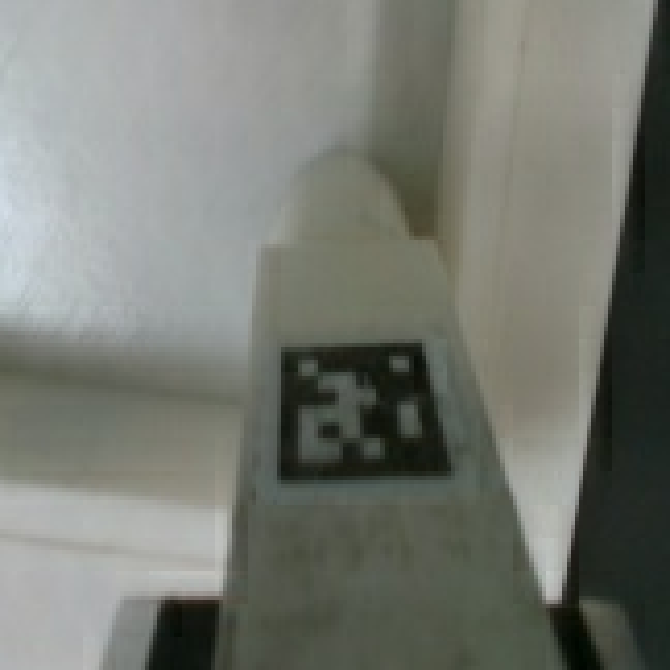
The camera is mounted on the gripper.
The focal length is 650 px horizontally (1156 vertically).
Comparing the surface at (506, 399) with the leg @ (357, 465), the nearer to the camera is the leg @ (357, 465).
